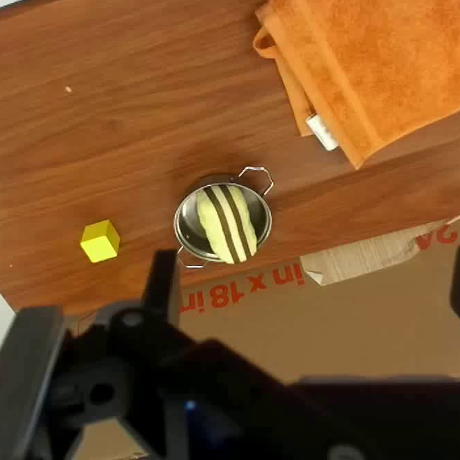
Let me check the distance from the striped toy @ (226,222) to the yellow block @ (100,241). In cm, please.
Close to 14.1cm.

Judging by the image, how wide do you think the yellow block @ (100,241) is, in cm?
Best guess: 4.1cm.

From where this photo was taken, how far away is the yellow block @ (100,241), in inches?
Estimated at 20.8in.

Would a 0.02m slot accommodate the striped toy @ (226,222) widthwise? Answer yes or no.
no

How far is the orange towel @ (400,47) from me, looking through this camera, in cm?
It's about 42.9cm away.

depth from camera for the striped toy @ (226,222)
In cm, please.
48.6cm.

